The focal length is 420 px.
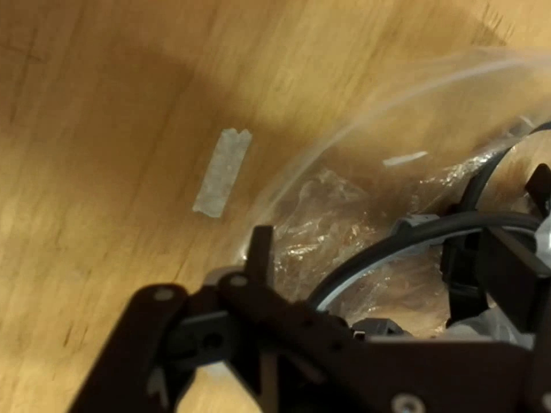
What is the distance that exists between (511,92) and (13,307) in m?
0.260

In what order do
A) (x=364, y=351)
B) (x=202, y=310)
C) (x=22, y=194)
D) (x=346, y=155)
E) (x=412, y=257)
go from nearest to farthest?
(x=364, y=351) < (x=202, y=310) < (x=22, y=194) < (x=346, y=155) < (x=412, y=257)

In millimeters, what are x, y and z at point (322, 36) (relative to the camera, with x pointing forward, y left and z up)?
(184, -21, 75)

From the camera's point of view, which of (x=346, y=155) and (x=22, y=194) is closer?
(x=22, y=194)

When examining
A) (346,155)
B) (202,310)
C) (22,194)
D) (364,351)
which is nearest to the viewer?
(364,351)

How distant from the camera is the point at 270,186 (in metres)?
0.200

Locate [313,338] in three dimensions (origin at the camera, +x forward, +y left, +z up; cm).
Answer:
(8.6, -0.8, -2.7)

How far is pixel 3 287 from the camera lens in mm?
184

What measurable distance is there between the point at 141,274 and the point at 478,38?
0.198 m

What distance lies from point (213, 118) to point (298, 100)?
1.53 inches

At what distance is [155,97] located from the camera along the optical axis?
17.4cm

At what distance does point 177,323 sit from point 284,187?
0.360ft

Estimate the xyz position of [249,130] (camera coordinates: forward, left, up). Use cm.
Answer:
(18.9, 1.1, 3.4)

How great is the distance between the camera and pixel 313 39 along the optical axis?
0.183 metres

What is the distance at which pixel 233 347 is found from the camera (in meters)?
0.117

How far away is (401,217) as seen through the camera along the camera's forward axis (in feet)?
0.722

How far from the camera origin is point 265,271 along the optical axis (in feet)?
0.415

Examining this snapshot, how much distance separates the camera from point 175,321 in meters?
0.102

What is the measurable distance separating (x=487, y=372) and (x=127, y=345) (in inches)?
2.98

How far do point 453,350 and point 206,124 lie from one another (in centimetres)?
13.4

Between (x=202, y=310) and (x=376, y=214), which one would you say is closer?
(x=202, y=310)

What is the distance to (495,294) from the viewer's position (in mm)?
144

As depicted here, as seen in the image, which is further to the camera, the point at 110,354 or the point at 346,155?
the point at 346,155
